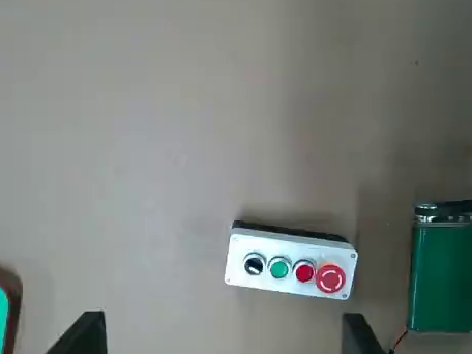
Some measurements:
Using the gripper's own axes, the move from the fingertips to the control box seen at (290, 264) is 5.8cm right, 9.5cm down and 36.4cm forward.
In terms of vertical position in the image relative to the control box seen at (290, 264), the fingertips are further down.
